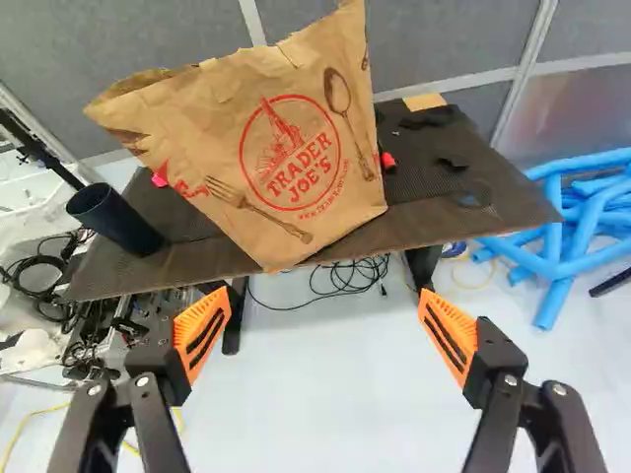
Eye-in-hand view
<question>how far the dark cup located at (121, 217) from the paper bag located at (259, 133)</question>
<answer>35.7 cm</answer>
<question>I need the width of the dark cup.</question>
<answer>8.0 cm</answer>
